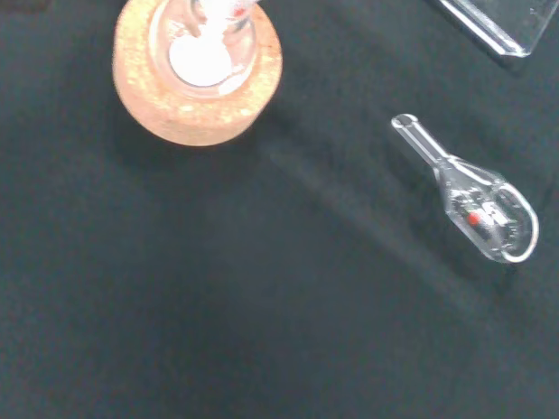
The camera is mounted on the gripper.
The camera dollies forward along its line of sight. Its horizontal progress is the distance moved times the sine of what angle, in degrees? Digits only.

23

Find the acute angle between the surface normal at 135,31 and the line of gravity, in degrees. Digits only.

11

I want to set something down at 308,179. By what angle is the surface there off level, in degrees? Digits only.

0

